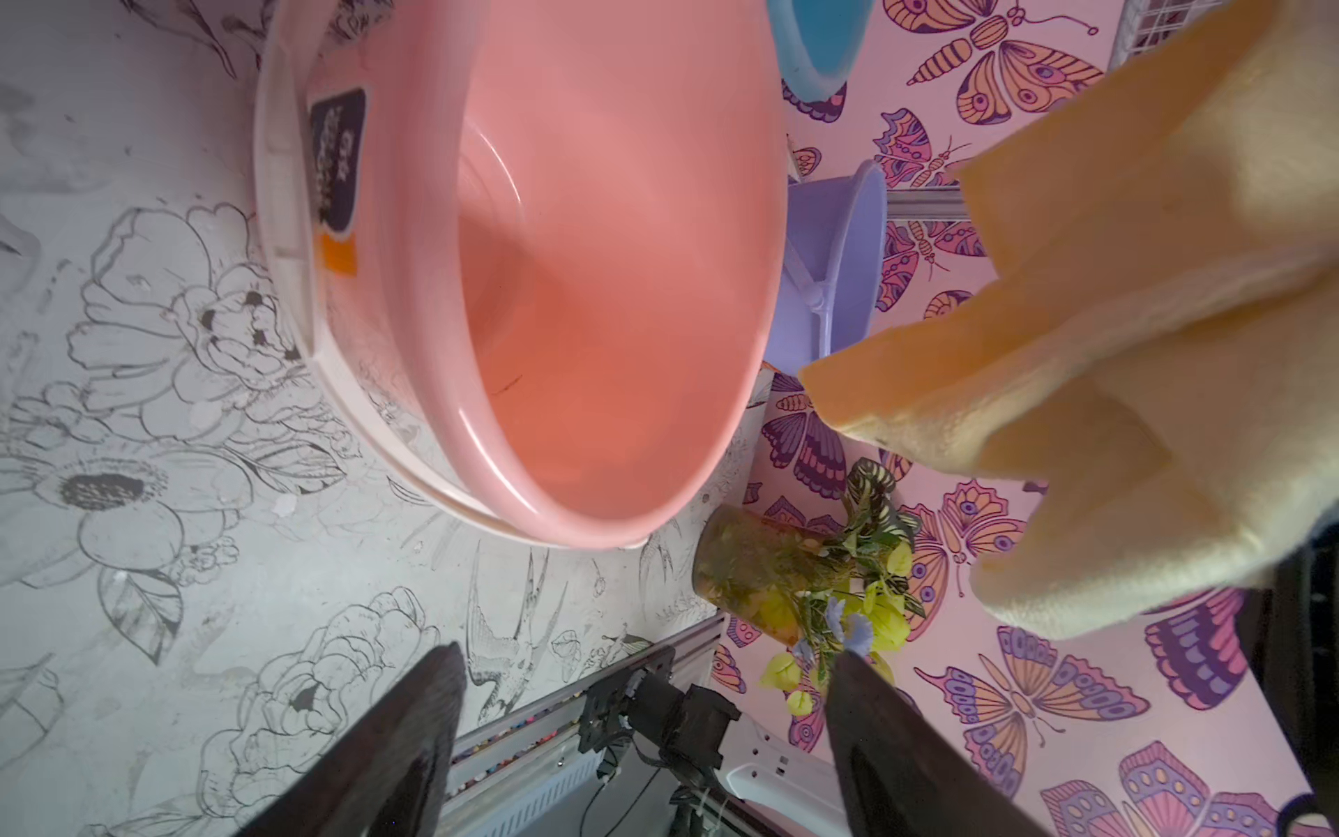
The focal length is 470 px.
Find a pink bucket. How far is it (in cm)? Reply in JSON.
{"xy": [527, 271], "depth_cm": 33.2}
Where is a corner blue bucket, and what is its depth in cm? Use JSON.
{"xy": [834, 210], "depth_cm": 39.0}
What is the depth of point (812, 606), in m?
0.608
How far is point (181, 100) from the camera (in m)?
0.189
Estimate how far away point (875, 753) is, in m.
0.071
